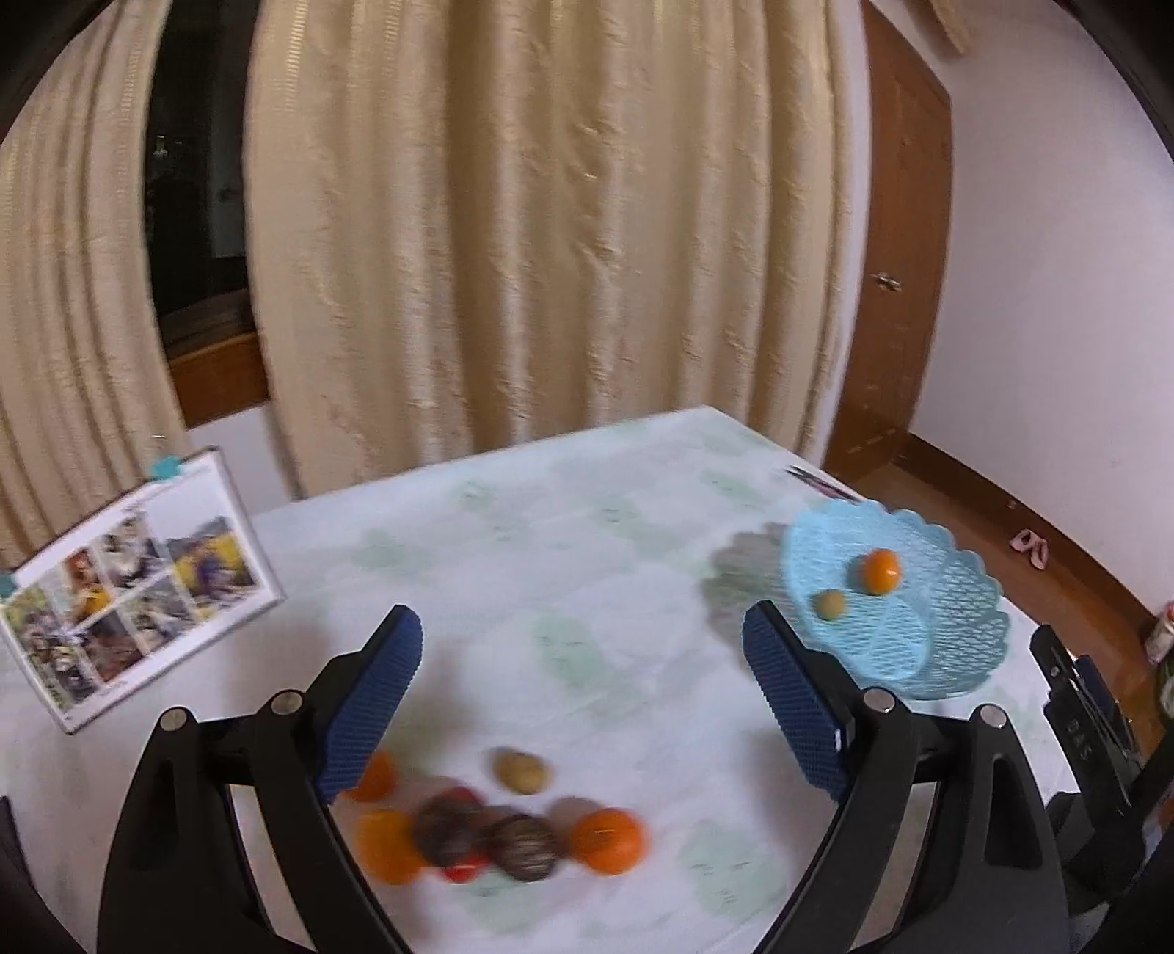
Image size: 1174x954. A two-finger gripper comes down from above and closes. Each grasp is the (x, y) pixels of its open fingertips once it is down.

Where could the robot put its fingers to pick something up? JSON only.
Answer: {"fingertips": [[485, 769], [565, 780]]}

